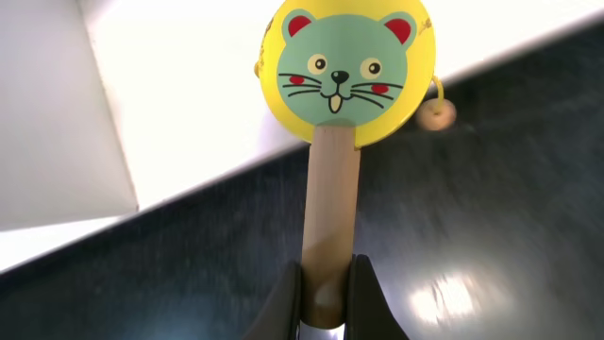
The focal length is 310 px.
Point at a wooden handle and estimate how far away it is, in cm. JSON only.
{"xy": [332, 187], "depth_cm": 8.9}
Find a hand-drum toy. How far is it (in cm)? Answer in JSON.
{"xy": [344, 67], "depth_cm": 8.6}
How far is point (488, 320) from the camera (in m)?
0.23
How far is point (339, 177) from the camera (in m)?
0.09
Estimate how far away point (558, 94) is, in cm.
22.6
